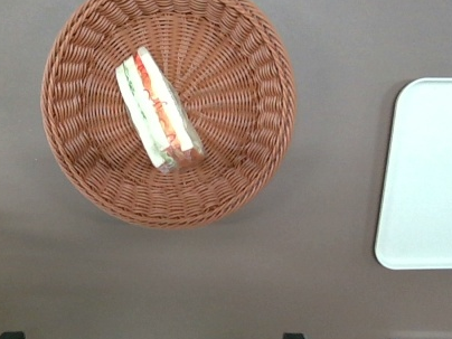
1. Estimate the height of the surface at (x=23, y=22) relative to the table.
0.0 cm
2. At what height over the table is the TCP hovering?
42.8 cm
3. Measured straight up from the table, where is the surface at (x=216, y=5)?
4.1 cm
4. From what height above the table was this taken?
56.7 cm
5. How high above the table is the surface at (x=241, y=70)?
1.6 cm
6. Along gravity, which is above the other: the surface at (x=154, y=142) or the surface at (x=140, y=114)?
the surface at (x=154, y=142)
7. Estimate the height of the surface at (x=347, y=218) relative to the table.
0.0 cm
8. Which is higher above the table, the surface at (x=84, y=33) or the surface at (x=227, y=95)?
the surface at (x=84, y=33)
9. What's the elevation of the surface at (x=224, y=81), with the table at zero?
1.8 cm
